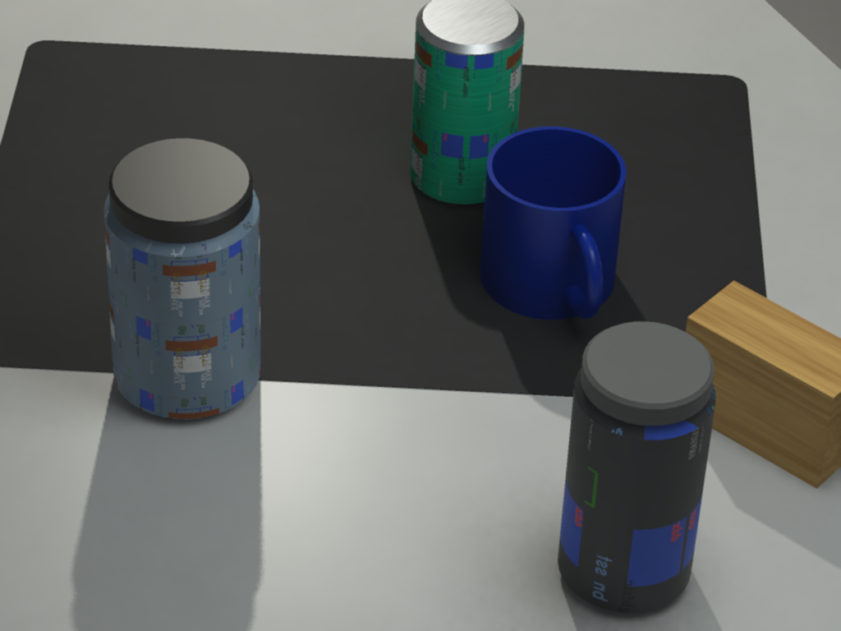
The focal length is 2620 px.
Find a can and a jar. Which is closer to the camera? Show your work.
Can: at (463, 94), depth ≈ 158.2 cm
Jar: at (636, 466), depth ≈ 130.7 cm
Comparison: 130.7 < 158.2
Answer: jar
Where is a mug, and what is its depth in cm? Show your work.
Location: (552, 241)
Endpoints: (540, 318), (560, 127)
Apparent size = √((560 − 540)² + (318 − 127)²) = 192 px
True size ≈ 11.6 cm
Distance from the camera = focal length × true size / apparent size = 2620 × 11.6 / 192 = 158.3 cm
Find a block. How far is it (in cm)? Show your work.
Location: (774, 381)
Endpoints: (736, 441), (805, 320)
Apparent size = √((805 − 736)² + (441 − 320)²) = 139 px
True size ≈ 8.0 cm
Distance from the camera = focal length × true size / apparent size = 2620 × 8.0 / 139 = 150.8 cm
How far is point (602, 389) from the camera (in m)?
1.29
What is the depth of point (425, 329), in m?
1.55
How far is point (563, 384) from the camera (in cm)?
151.8
